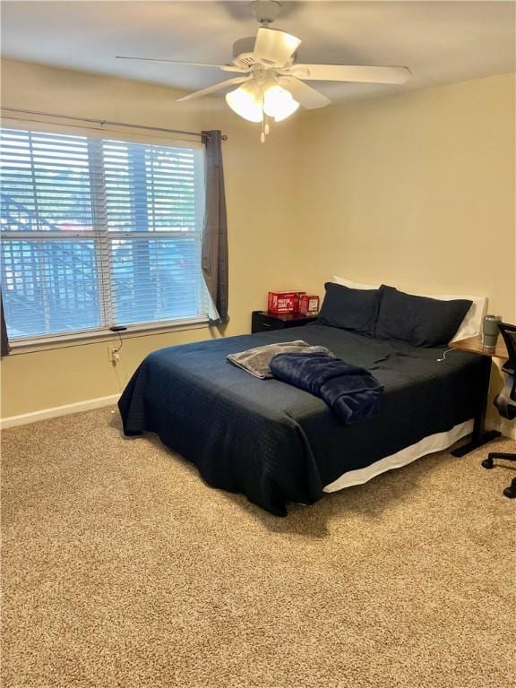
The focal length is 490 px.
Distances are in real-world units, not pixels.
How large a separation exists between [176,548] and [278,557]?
0.47m

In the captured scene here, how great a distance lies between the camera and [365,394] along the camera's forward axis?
2.53 m

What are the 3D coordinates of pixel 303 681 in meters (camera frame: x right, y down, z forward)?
(0.15, 1.12, 1.62)

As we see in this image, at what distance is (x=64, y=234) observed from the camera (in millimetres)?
3527

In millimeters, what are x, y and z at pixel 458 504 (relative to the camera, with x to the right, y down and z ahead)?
(1083, 870, 2645)

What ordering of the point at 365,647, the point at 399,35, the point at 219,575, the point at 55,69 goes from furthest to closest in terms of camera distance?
the point at 55,69
the point at 399,35
the point at 219,575
the point at 365,647

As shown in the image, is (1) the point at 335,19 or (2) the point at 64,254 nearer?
(1) the point at 335,19

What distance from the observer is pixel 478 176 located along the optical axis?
3443mm

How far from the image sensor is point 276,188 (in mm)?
4602

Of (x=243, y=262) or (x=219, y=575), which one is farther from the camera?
(x=243, y=262)

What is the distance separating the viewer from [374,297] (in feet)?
12.9

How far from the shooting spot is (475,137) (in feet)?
11.2

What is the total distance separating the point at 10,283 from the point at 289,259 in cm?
255

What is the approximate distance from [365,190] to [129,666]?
373 cm

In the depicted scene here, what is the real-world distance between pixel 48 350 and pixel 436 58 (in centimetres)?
320

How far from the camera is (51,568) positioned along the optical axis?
2.12 meters

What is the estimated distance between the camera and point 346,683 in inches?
63.5

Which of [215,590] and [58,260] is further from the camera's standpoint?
[58,260]

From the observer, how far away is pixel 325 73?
2389 mm

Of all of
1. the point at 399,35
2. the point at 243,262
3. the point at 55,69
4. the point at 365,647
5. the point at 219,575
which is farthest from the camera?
the point at 243,262

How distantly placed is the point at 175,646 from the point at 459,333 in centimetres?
276

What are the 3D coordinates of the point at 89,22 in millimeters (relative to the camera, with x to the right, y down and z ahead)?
(-858, -1631, 2482)

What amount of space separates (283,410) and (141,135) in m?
2.55
